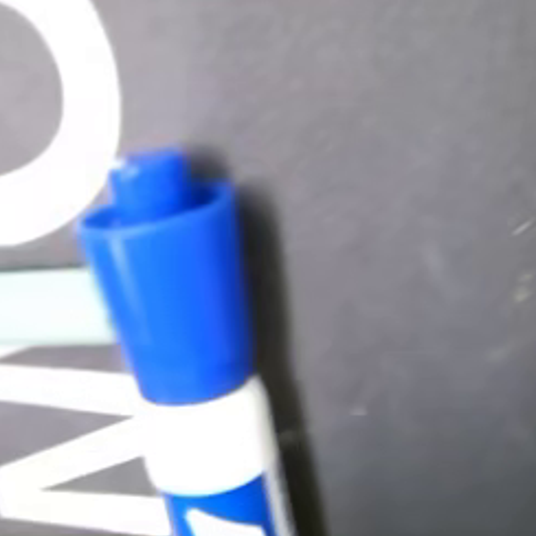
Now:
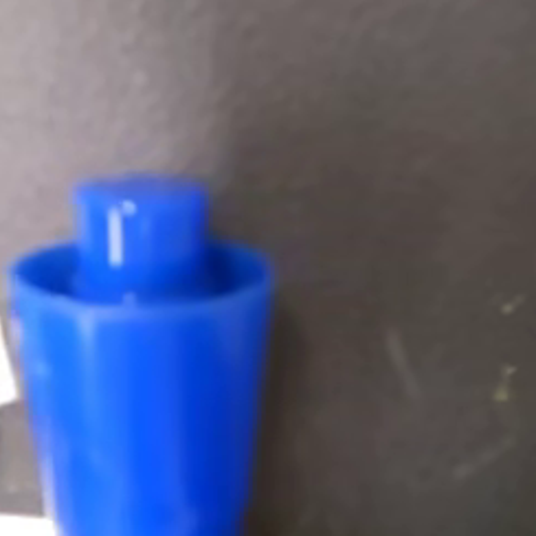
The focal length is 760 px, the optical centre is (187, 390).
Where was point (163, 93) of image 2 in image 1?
[258, 91]
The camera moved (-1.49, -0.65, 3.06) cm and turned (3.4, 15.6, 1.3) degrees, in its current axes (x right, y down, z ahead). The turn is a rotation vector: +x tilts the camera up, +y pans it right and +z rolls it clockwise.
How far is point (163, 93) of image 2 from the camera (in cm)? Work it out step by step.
Match in image 1: (258, 91)
Lens distortion: small
Corrected for the turn = (258, 91) rotated by (-3.4, -15.6, -1.3) degrees = (44, 140)
Shift in x = 44 - 163 = -119 px
Pixels from centre = 44 - 187 = -143 px
Depth = (focal length × move right - pixels from centre × move ahead) / shift = (760 × (-1.49) - (-143) × 3.06) / (-119) = (-1132.4 - (-437.58)) / (-119) = -694.82 / (-119) = 5.8 cm
